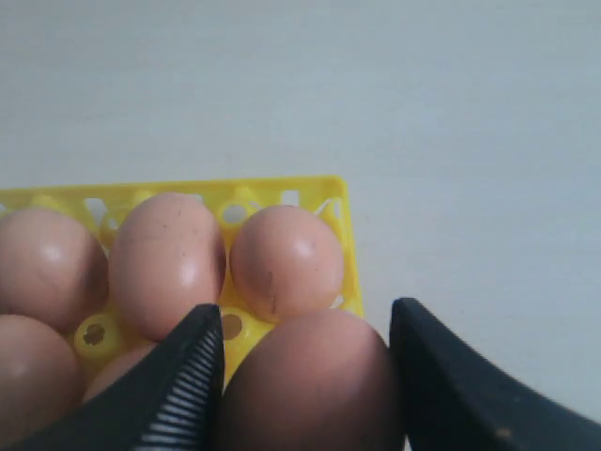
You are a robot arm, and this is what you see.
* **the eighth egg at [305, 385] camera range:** 9.4 cm
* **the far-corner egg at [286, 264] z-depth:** 15.7 cm
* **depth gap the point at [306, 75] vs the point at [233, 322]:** 13.5 cm
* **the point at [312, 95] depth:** 29.3 cm
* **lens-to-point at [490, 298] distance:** 22.3 cm
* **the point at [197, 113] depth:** 28.7 cm
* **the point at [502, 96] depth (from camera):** 29.0 cm
